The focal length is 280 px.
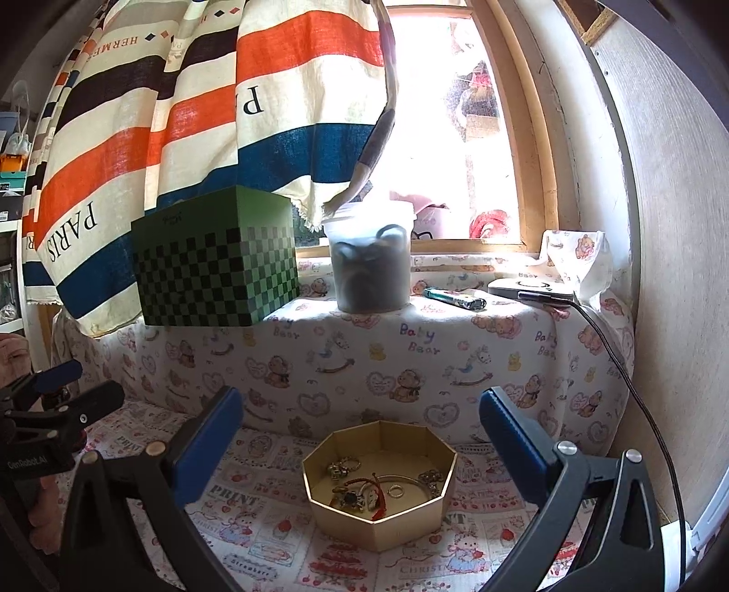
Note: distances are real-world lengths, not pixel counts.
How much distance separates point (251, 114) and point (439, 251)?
0.297 metres

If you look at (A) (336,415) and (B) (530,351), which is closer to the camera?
(B) (530,351)

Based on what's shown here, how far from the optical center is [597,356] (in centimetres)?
21.5

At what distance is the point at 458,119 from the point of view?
421mm

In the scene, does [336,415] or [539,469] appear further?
[336,415]

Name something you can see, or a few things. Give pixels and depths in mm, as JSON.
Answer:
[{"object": "lidded tub", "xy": [369, 263], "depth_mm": 254}, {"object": "green checkered box", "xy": [213, 269], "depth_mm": 237}, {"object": "ledge", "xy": [456, 355], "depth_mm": 236}]

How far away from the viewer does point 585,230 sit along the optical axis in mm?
282

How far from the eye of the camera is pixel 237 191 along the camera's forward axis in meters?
0.216

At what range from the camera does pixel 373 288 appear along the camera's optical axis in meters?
0.262

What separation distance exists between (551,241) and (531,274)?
2.17 inches

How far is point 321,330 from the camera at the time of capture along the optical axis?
10.21 inches

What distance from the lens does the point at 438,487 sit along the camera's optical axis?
19.9 centimetres

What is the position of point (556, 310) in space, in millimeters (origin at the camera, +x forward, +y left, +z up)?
(220, -185, -4)

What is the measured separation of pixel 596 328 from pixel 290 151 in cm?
35.9

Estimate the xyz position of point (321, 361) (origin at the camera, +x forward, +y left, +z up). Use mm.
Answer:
(267, 40, -53)

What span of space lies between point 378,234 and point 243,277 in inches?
5.05

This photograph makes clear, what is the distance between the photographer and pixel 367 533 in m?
0.139

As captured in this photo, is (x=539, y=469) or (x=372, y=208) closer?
(x=539, y=469)
